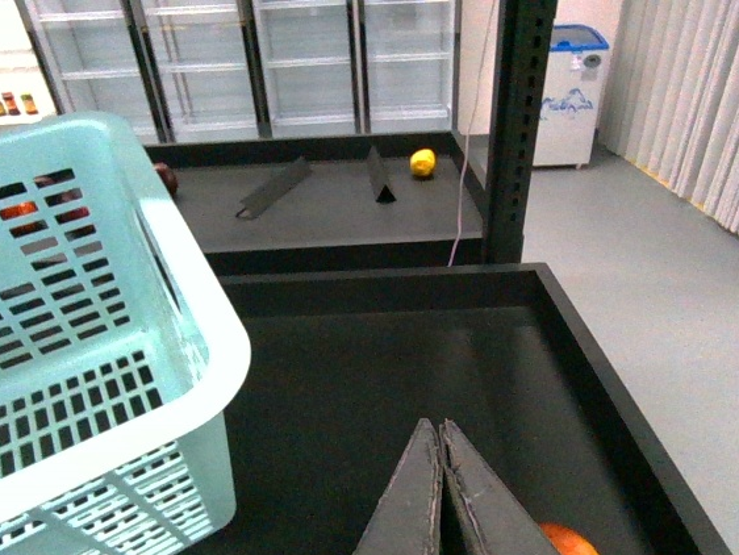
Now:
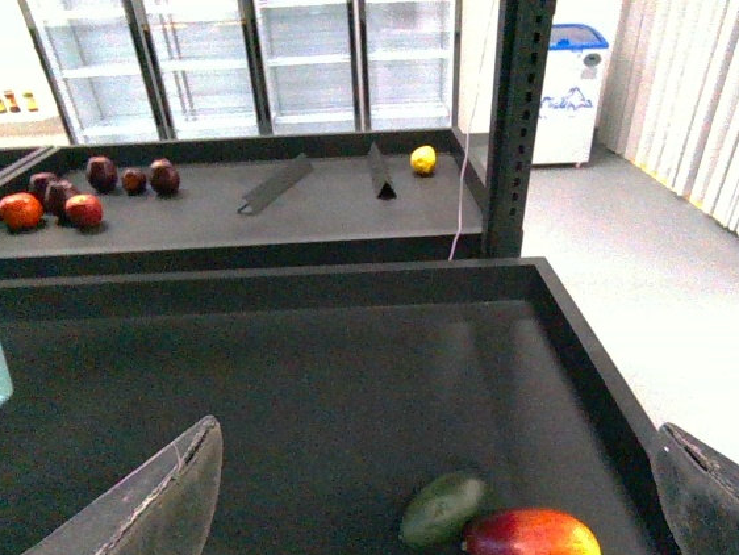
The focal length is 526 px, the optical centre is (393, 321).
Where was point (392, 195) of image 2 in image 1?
[391, 198]
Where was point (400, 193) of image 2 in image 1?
[399, 197]
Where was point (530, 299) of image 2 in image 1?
[531, 305]
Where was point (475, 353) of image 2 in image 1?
[476, 360]
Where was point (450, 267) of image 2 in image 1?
[450, 273]
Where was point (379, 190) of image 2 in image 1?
[378, 193]
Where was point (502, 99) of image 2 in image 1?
[503, 103]
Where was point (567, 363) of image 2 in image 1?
[569, 371]
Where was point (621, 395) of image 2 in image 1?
[624, 404]
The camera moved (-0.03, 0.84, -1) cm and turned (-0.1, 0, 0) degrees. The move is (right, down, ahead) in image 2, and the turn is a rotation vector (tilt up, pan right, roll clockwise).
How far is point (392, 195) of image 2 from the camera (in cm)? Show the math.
Same point in image 1: (391, 198)
Lens distortion: small
With the camera's turn undone = (391, 198) rotated by (0.1, 0, 0) degrees = (391, 197)
Disparity in y = 197 - 195 = 2 px, too small to triangulate
Estimated depth ≈ 128.4 cm
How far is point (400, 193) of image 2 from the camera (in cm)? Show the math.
Same point in image 1: (399, 197)
Lens distortion: small
With the camera's turn undone = (399, 197) rotated by (0.1, 0, 0) degrees = (399, 196)
Disparity in y = 196 - 193 = 3 px, too small to triangulate
Estimated depth ≈ 130.3 cm
